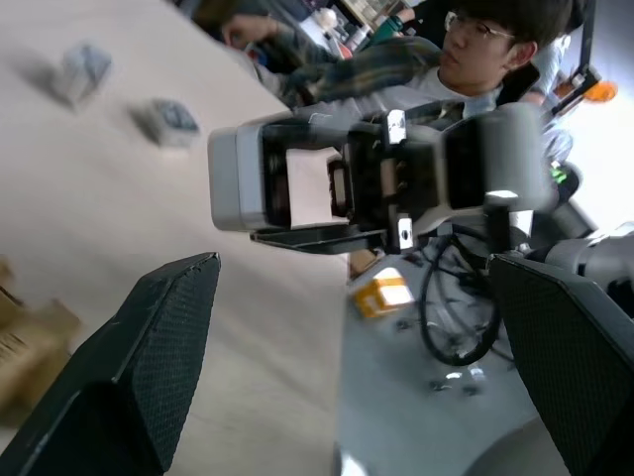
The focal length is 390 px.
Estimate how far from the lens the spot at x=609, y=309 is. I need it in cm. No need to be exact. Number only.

7

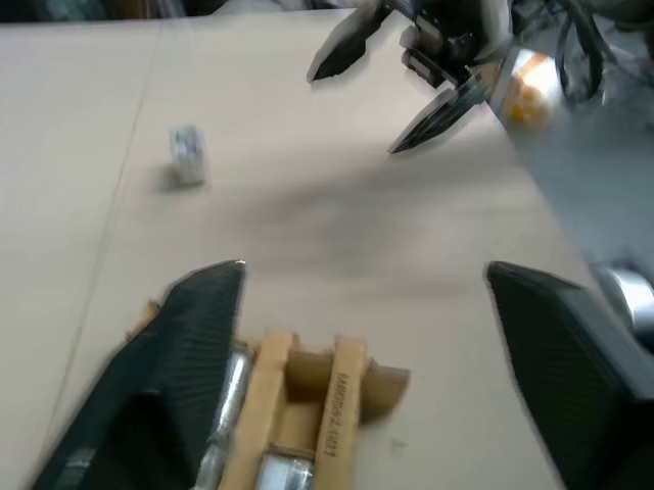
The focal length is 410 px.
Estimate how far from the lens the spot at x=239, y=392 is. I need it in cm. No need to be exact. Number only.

22

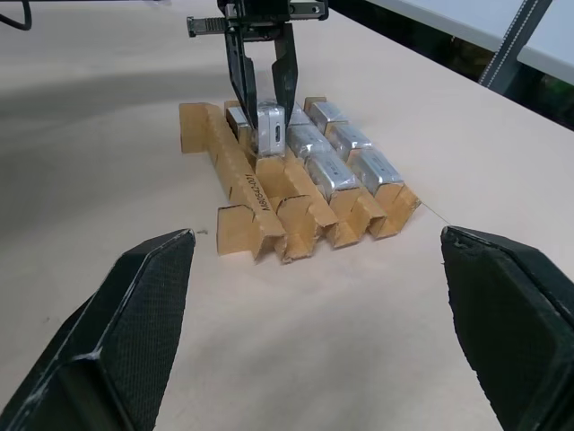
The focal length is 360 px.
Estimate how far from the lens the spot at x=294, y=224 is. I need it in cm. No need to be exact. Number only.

27

